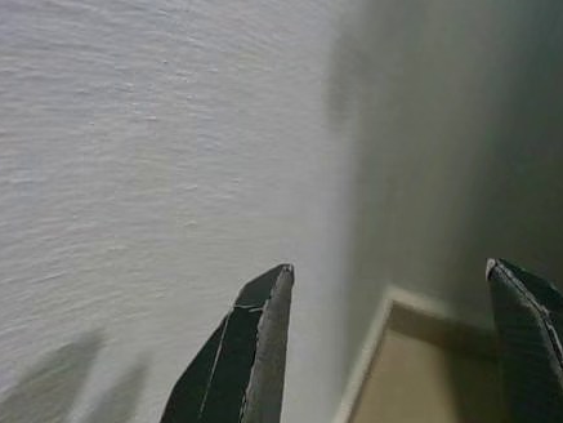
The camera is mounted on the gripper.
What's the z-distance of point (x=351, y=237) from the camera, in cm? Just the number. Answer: 52.4
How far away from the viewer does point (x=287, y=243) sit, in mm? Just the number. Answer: 323
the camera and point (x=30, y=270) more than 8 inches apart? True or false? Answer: false
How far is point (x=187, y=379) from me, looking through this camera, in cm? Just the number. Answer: 7.9
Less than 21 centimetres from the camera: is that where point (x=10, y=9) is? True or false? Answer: true
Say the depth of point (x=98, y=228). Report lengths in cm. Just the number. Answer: 15.5
